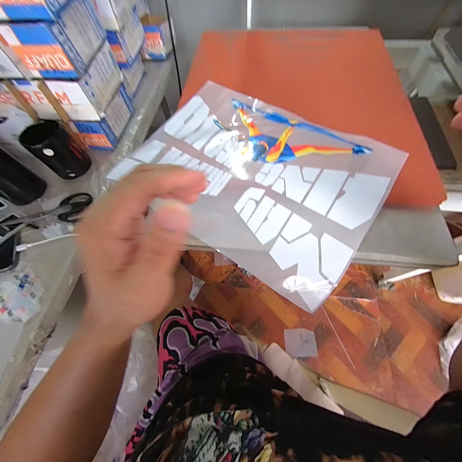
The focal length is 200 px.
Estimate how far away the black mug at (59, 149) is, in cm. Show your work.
Endpoints: (30, 125), (81, 176)
True span ≈ 16.3 cm
Span in pixels = √((81 - 30)² + (176 - 125)²) = 72 px
Distance from the camera = focal length × true span / span in pixels = 200 × 16.3 / 72 = 45.3 cm
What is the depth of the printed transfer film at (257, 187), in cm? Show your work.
Endpoints: (158, 128), (353, 258)
True span ≈ 36.2 cm
Span in pixels = √((353 - 158)² + (258 - 128)²) = 234 px
Distance from the camera = focal length × true span / span in pixels = 200 × 36.2 / 234 = 30.9 cm
